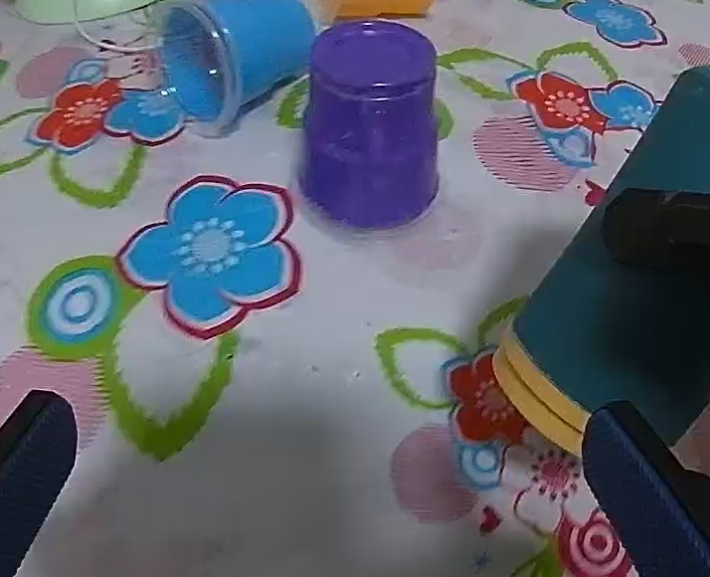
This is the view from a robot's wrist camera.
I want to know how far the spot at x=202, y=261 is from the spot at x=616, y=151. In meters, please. 0.237 meters
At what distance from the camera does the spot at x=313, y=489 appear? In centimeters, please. The spot at x=313, y=489 sits about 21.1 centimeters away.
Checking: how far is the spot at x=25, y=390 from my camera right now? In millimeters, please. Its depth is about 228 millimeters.
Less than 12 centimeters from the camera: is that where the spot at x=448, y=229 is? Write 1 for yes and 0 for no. 0
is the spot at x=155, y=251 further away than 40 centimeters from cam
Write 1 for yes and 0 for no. 0
